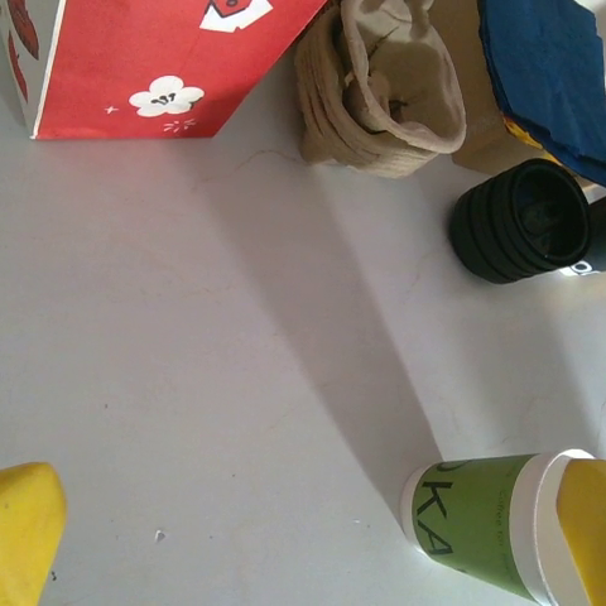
the green paper cup at column 481, row 516 sideways distance from gripper: right by 98 mm
the green paper cup at column 481, row 516 along-axis offset from the gripper tips: 128 mm
up/down move to align with the green paper cup at column 481, row 516 (tool frame): down by 155 mm
